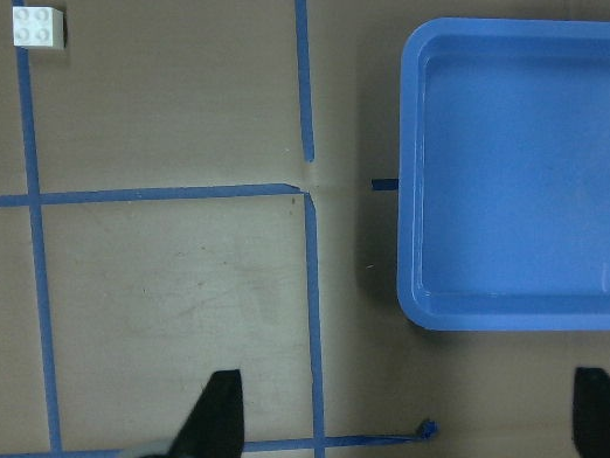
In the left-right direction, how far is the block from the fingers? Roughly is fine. Looks like 29cm to the left.
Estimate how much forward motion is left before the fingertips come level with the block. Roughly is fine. Looks like 30cm.
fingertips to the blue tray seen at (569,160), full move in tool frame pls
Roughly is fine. The move is 17cm to the right, 4cm up and 34cm forward.
